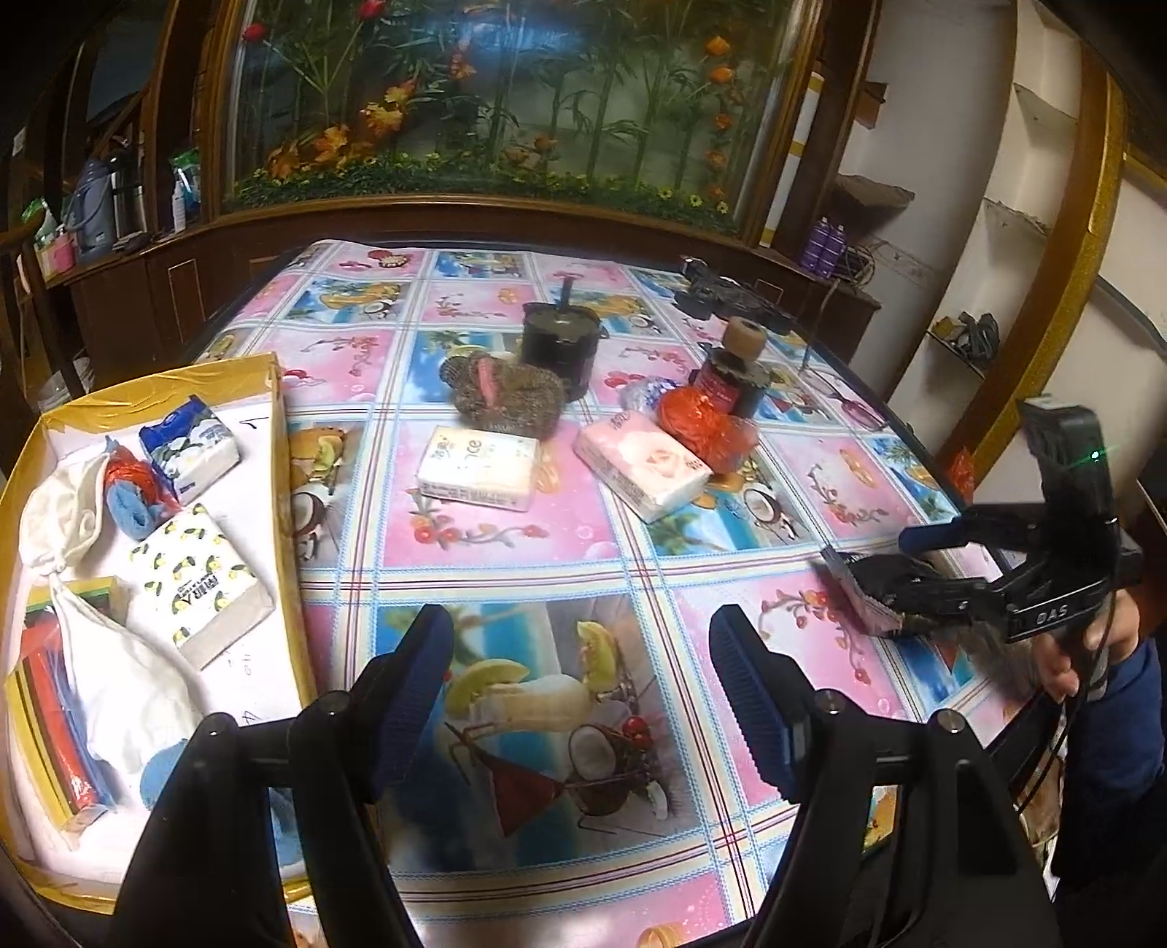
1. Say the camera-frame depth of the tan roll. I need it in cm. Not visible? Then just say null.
Roughly 30.6 cm
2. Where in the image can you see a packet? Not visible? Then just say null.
(x=847, y=588)
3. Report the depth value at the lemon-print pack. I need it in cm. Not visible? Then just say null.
Roughly 14.4 cm
